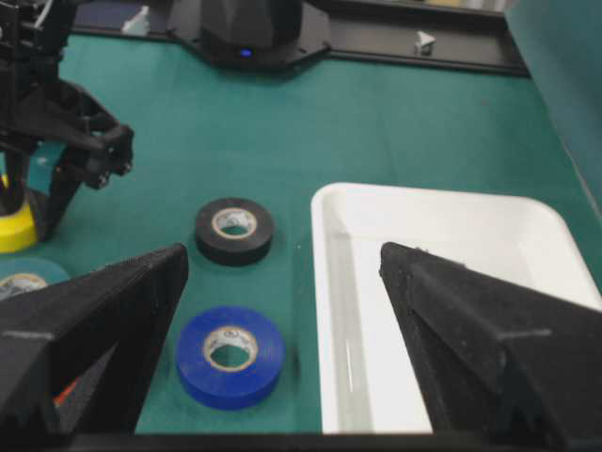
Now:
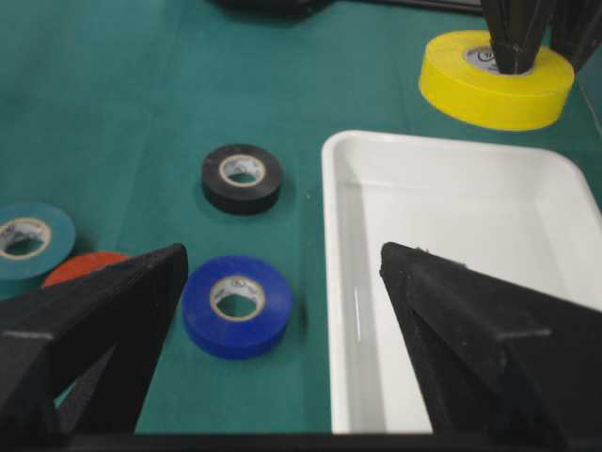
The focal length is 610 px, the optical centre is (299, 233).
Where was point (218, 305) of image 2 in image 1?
[212, 356]
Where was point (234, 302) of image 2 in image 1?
[227, 353]
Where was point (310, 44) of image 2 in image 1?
[299, 101]
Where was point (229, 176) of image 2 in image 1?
[222, 229]
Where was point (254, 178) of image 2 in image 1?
[246, 230]
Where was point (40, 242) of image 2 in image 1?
hidden
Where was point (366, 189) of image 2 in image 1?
[355, 240]
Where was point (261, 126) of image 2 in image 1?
[253, 180]
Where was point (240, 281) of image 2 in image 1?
[233, 331]
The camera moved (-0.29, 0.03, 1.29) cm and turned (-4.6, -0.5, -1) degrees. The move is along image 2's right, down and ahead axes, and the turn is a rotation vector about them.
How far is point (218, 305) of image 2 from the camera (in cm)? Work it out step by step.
Match in image 1: (212, 356)
Lens distortion: small
Corrected for the turn = (212, 356) rotated by (4.6, 0.5, 1) degrees = (217, 304)
Parallax in x = 217 - 218 = -1 px, too small to triangulate
Estimated depth: about 42.4 cm
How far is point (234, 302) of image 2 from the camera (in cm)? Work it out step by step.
Match in image 1: (227, 353)
Lens distortion: small
Corrected for the turn = (227, 353) rotated by (4.6, 0.5, 1) degrees = (232, 302)
Parallax in x = 232 - 234 = -2 px, too small to triangulate
Estimated depth: about 42.7 cm
